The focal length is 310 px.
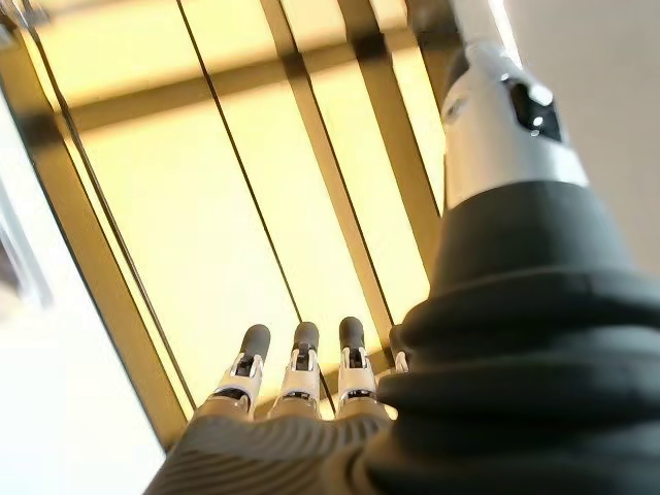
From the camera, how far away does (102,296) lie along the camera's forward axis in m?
0.511

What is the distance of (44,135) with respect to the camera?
19.60 inches

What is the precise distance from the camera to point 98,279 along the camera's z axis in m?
0.514

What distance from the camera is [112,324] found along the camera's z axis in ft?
1.692

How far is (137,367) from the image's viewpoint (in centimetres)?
54.1

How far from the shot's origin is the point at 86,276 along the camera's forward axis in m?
0.488
